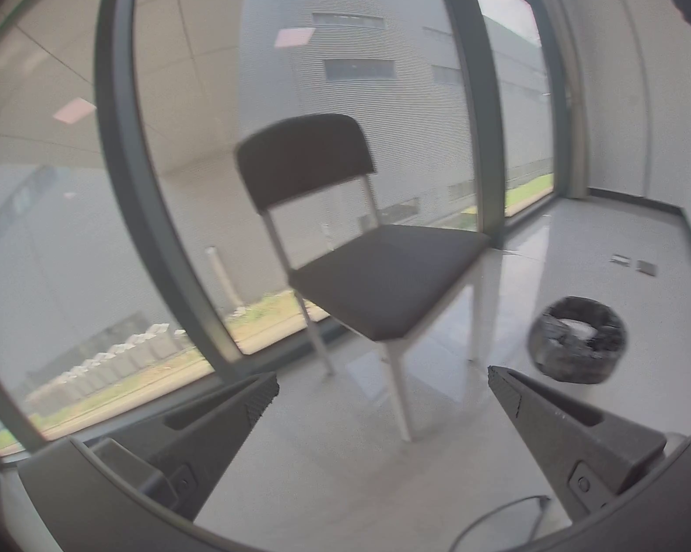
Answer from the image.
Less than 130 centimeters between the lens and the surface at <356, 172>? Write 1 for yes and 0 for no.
1

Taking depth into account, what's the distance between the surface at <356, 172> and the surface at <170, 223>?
59.7 centimeters

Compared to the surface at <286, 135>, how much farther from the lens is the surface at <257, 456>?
7.9 centimeters

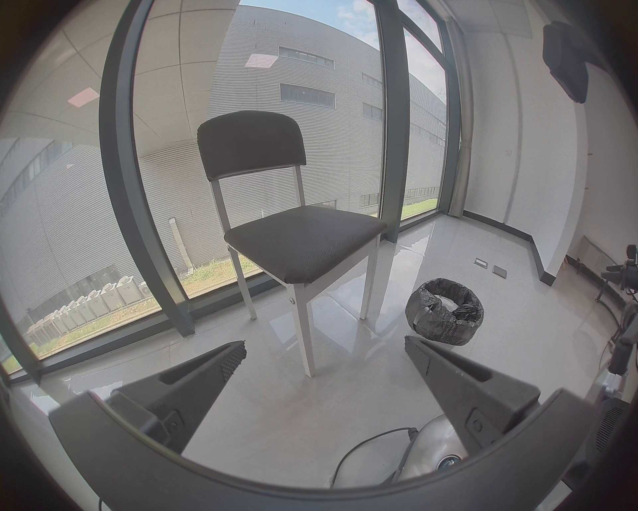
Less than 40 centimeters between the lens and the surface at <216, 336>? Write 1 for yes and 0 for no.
0

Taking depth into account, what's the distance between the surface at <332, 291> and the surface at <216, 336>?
58.6 centimeters

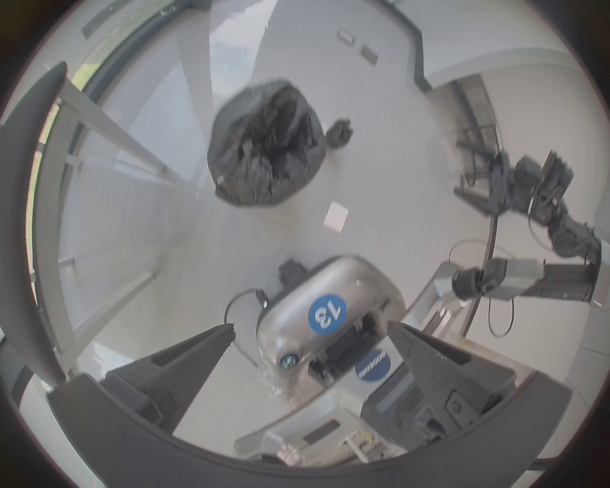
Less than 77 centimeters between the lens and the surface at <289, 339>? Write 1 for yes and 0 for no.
1

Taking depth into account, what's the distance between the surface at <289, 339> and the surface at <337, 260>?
21.7 centimeters

